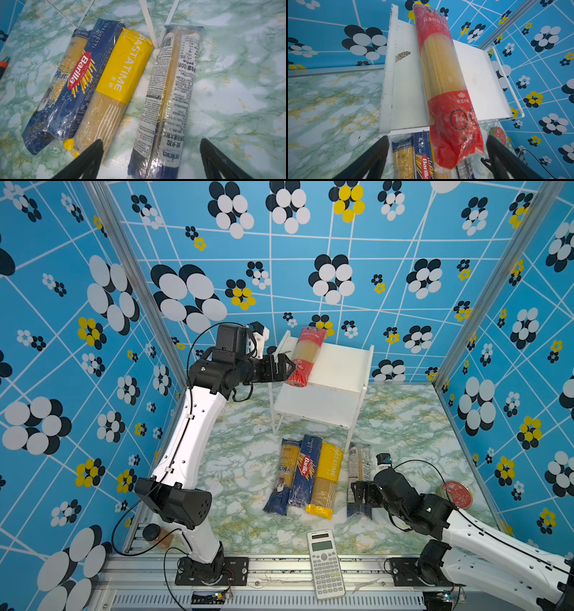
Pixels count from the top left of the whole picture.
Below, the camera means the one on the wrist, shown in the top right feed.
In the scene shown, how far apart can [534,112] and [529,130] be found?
124 millimetres

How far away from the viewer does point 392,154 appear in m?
0.378

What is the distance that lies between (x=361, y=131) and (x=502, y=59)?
2.838 ft

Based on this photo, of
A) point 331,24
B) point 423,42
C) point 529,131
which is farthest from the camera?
point 529,131

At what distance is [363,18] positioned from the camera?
31.8 cm

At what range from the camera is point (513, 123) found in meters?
0.705

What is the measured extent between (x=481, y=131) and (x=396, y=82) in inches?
25.00

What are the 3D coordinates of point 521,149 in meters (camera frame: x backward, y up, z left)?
(-0.691, -0.432, -0.579)

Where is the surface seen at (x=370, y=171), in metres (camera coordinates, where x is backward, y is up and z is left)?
(-0.077, -0.063, 0.051)

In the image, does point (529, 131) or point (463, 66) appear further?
point (529, 131)

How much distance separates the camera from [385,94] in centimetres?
11.3

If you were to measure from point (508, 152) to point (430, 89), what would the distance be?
103 mm

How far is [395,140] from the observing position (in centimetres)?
40.0

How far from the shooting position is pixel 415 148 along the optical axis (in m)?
0.388

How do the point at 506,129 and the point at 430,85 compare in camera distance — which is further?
the point at 506,129

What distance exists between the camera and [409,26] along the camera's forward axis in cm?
21.3

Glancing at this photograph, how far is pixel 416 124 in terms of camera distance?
0.138m

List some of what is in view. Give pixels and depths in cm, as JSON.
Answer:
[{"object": "red-ended spaghetti bag", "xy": [442, 69], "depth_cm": 14.9}]
